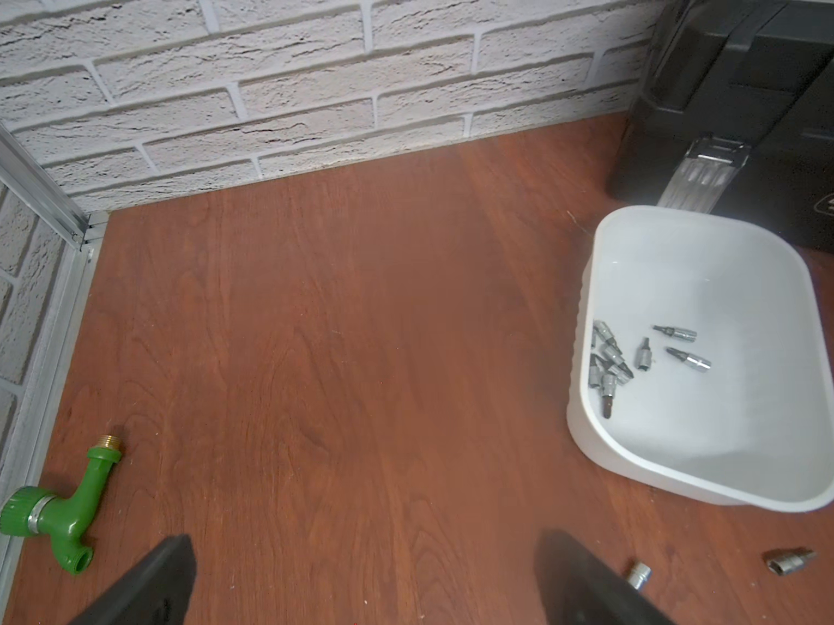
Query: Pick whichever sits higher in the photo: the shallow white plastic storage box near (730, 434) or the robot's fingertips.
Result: The shallow white plastic storage box near (730, 434) is higher in the photo.
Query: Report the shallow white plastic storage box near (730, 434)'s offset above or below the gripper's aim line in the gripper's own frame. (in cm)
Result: It's 12.6 cm down.
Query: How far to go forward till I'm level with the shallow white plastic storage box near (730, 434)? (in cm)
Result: About 18.2 cm.
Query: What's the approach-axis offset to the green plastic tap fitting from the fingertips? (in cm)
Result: It's 15.5 cm.
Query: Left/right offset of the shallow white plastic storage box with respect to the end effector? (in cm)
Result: That's 31.1 cm right.
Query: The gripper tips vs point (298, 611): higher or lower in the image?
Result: In the image, the gripper tips appear higher than point (298, 611).
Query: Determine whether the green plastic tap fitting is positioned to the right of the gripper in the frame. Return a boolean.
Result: false
